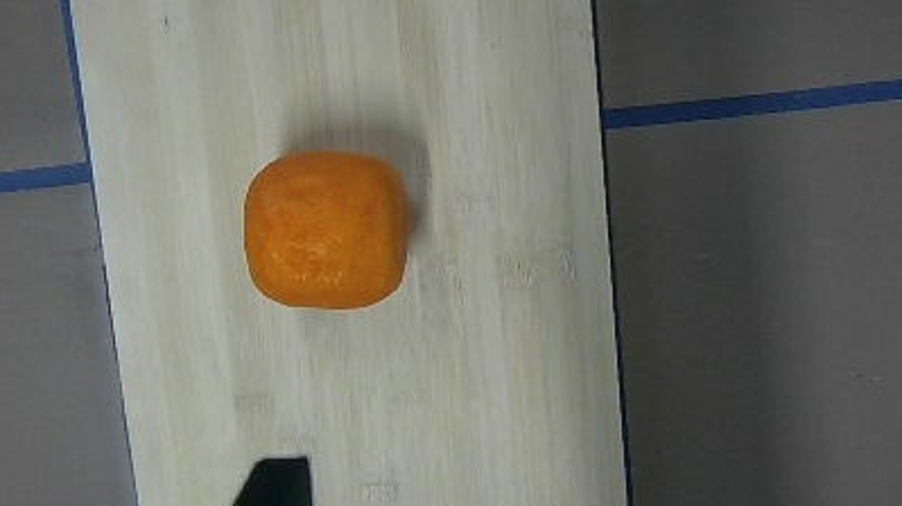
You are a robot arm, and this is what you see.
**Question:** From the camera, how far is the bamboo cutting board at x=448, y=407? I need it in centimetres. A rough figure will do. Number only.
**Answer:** 51

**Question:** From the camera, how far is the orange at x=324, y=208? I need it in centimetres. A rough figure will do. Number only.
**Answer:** 43

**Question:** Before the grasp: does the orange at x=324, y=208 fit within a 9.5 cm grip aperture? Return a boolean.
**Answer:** true

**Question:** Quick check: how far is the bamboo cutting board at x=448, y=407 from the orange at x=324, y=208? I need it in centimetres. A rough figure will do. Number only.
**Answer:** 14

